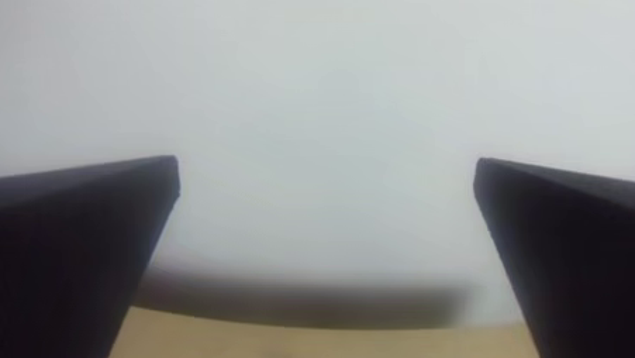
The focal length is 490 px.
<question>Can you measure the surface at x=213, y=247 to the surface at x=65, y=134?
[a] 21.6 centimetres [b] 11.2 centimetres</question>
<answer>a</answer>
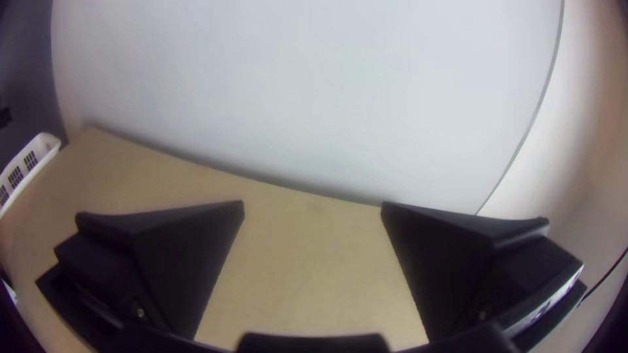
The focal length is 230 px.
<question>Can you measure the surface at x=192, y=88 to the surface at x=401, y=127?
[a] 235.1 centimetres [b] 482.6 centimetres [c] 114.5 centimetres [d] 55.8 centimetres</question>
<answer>d</answer>
